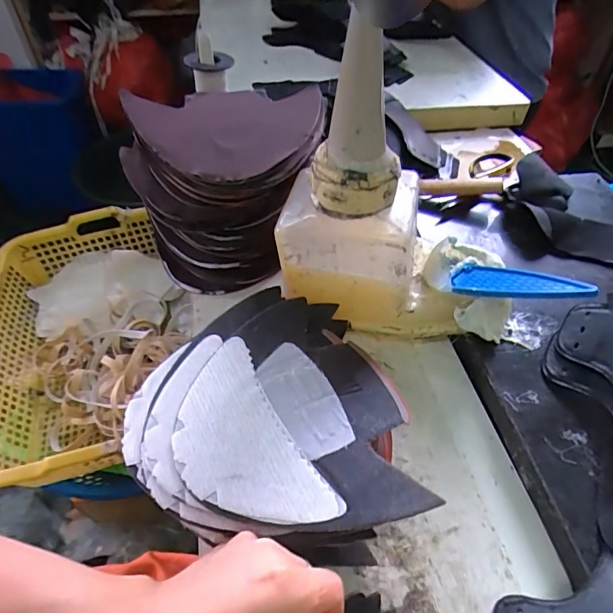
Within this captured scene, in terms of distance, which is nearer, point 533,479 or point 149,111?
point 533,479

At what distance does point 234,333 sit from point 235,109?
0.239 meters

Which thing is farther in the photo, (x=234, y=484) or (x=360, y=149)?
(x=360, y=149)

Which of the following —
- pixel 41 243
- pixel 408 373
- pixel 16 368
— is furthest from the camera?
pixel 41 243

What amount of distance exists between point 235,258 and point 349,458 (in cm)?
24.9

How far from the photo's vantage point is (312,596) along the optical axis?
0.236 metres

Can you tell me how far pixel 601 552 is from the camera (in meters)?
0.295

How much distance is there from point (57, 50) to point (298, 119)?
1.580 m

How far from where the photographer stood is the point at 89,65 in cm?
150.4

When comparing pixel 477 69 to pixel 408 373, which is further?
pixel 477 69

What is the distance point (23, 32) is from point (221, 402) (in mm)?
1854

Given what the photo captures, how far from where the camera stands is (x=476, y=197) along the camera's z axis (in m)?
0.576

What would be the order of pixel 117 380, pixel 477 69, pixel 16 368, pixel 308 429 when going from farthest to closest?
pixel 477 69
pixel 16 368
pixel 117 380
pixel 308 429

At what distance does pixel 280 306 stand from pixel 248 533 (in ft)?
0.606

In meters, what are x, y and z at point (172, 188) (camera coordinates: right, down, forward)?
(-0.126, -0.111, 0.406)

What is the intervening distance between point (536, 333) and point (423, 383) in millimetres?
125

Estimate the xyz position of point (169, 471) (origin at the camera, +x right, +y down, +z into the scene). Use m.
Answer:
(-0.093, 0.112, 0.292)

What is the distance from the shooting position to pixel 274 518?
0.273m

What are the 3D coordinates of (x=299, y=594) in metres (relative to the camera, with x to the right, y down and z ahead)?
(-0.004, 0.154, 0.230)

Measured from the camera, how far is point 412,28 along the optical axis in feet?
3.410

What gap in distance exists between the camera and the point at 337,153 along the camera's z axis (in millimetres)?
336

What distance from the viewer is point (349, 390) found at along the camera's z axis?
1.132 ft

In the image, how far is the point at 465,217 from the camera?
55.9 cm
